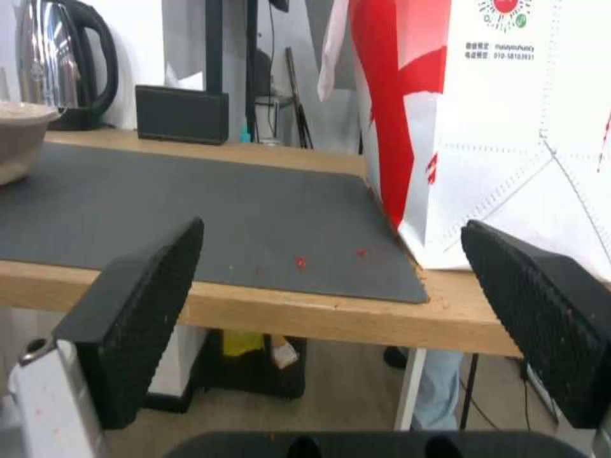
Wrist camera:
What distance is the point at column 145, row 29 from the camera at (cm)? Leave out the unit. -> 79.5
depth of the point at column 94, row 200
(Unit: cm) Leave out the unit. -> 37.3
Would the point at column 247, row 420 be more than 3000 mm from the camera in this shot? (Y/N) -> N
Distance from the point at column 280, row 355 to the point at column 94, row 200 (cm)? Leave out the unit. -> 104.3
